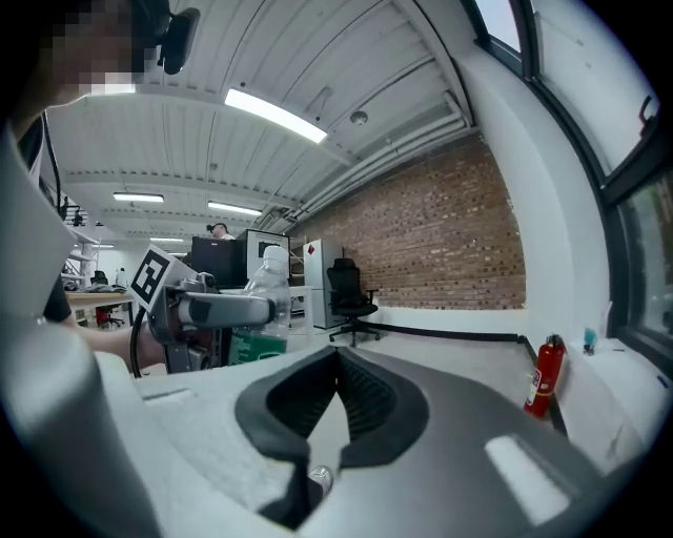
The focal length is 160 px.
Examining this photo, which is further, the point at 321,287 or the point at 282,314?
the point at 321,287

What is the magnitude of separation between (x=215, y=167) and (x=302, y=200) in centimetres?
214.2

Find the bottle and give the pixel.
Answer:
(269, 274)

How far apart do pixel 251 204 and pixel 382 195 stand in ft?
10.78

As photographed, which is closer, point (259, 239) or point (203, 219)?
point (259, 239)

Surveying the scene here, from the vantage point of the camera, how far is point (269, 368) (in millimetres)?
76

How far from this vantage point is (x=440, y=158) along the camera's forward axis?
1.71 meters

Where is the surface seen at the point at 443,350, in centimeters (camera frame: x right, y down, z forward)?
(111.3, 86.3, 138.0)

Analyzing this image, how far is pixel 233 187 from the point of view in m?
2.85

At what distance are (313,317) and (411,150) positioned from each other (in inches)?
121.07

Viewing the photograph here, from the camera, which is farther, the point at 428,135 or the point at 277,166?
the point at 277,166

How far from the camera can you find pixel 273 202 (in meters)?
3.45

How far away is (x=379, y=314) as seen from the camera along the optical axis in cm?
243.6

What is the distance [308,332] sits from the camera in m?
1.27

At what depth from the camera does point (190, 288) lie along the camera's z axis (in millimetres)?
149

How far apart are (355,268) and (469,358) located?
6.022ft

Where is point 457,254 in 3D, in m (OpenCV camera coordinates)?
(1.449, -0.166, 1.638)

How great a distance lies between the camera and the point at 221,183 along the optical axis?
104.46 inches
